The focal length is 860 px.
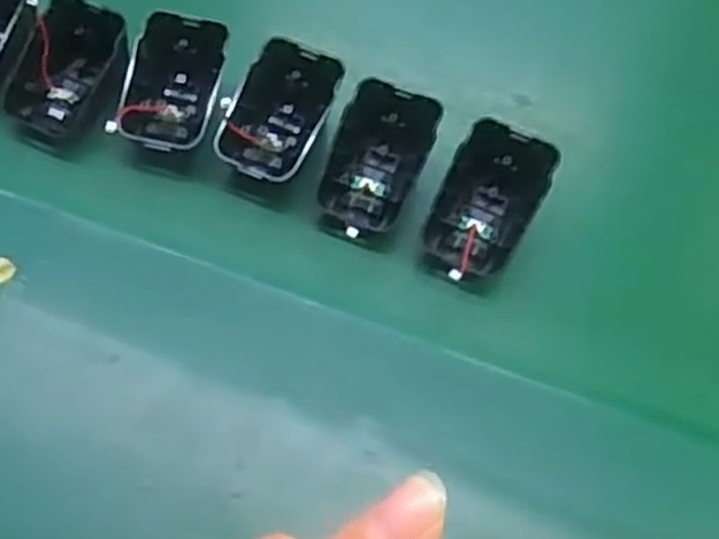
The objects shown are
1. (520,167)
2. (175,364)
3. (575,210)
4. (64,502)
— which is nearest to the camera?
(64,502)

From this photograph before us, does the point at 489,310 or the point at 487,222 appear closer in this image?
the point at 487,222

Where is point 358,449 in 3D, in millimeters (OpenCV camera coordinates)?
(-1, 75, 356)

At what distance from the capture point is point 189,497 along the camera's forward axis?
341mm

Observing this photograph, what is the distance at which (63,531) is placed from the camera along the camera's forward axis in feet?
1.090

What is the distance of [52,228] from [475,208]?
0.202 metres

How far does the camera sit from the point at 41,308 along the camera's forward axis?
378 millimetres

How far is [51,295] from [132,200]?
65 mm

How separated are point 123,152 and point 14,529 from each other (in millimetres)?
191

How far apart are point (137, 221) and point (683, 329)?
1.454 meters

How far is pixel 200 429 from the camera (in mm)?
357

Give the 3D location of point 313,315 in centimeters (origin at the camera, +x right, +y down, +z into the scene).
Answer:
(-2.1, 2.1, 39.6)

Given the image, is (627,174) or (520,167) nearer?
(520,167)

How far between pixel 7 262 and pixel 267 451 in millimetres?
149

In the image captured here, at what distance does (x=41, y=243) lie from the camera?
1.299 feet

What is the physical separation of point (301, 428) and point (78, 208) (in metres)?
0.155

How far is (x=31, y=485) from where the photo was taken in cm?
34.1

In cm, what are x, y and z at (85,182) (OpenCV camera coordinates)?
(-13.5, -4.3, 42.0)

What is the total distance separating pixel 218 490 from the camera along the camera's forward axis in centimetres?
34.3

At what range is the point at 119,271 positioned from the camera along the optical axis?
395 millimetres

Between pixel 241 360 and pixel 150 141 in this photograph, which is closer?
pixel 241 360

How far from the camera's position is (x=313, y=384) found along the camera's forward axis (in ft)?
1.229

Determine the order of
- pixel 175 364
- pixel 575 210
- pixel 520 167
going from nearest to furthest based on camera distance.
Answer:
pixel 175 364 < pixel 520 167 < pixel 575 210
